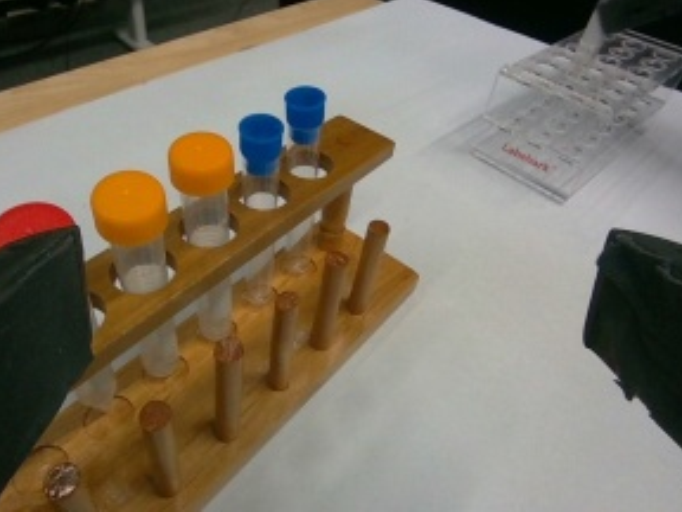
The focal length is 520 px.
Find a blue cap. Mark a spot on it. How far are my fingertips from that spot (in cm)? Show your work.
Where the fingertips would meet: pixel (332, 262), depth: about 11.4 cm
Blue cap: pixel (261, 129), depth: about 18.4 cm
Forward = object depth - fingertip depth = 18.4 - 11.4 = 7.0 cm
Right of the fingertips: about -1.9 cm
Down from the fingertips: about -4.3 cm
Total distance = sqrt(forward^2 + right^2 + down^2) = sqrt(7.0^2 + (-1.9)^2 + (-4.3)^2) = 8.4 cm
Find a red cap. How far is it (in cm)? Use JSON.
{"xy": [31, 219], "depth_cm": 12.6}
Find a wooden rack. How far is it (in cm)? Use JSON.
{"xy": [91, 437], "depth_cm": 20.3}
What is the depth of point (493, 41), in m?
0.571
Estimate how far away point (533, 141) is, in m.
0.374
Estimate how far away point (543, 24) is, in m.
1.015
